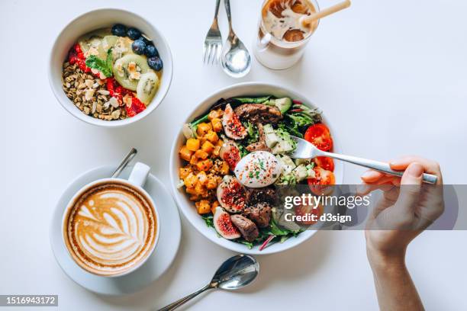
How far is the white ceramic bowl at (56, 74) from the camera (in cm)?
48.8
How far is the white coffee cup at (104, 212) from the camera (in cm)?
46.6
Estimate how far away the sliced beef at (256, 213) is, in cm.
50.3
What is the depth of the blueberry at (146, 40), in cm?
50.9
